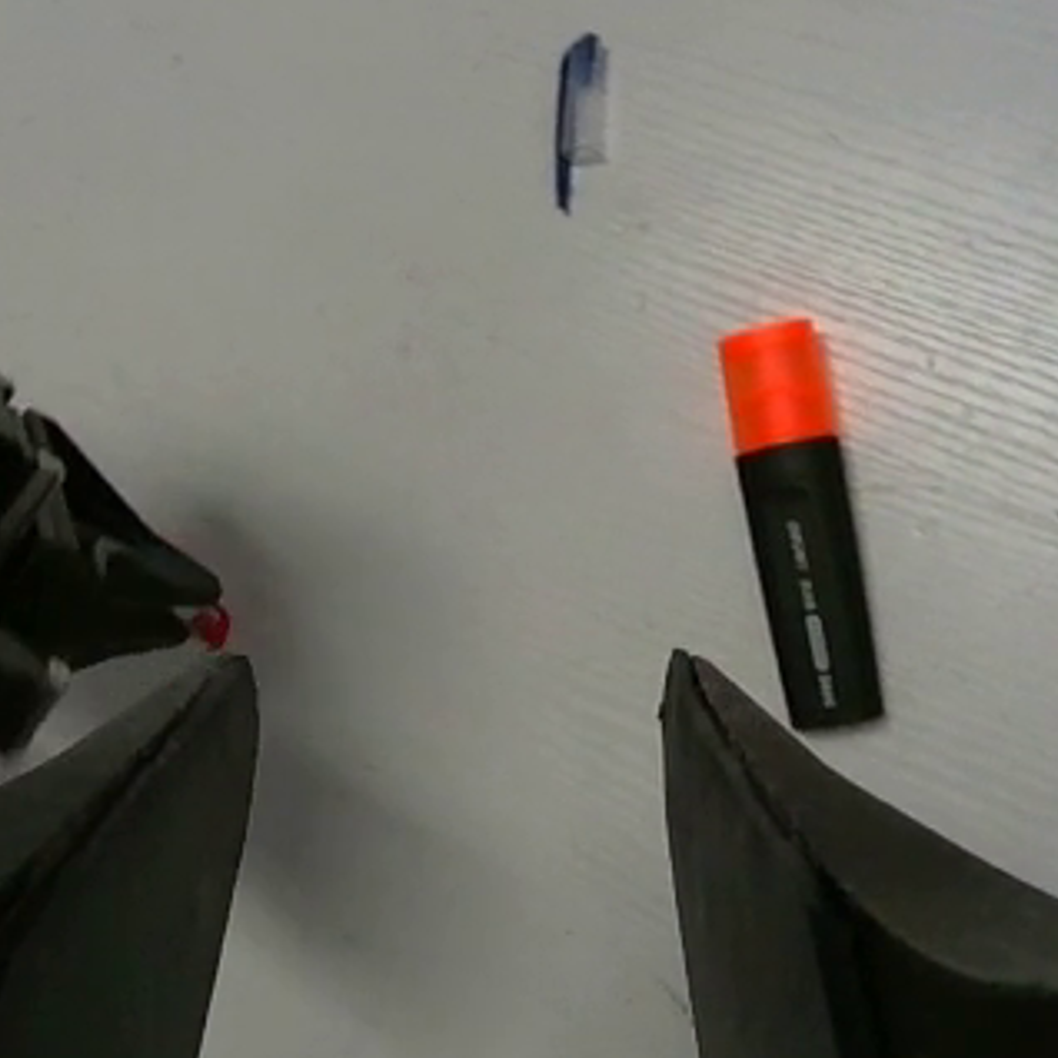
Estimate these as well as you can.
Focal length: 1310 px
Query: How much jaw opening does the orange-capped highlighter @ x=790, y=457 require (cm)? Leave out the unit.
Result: 2.5
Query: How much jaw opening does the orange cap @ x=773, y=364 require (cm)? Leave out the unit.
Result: 2.6
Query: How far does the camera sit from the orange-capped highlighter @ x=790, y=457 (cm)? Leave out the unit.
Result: 33.5
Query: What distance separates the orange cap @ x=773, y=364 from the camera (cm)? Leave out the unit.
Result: 33.9
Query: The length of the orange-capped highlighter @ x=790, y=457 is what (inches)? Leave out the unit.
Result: 4.1
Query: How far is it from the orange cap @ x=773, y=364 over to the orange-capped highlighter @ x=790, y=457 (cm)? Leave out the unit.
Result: 2.5
